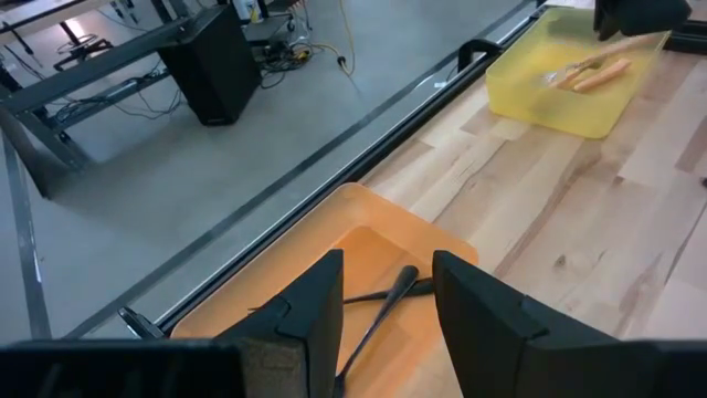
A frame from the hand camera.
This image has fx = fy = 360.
the spot at pixel 347,107 observed depth	232.9 centimetres
the spot at pixel 319,348 observed depth	7.0 centimetres
the spot at pixel 526,331 observed depth	6.0 centimetres
the spot at pixel 508,342 observed depth	6.3 centimetres
the spot at pixel 95,285 observed depth	174.7 centimetres
the spot at pixel 639,184 observed depth	42.6 centimetres
the spot at pixel 197,145 distance from viewpoint	240.7 centimetres
line length the spot at pixel 508,342 to the spot at pixel 639,184	48.1 centimetres
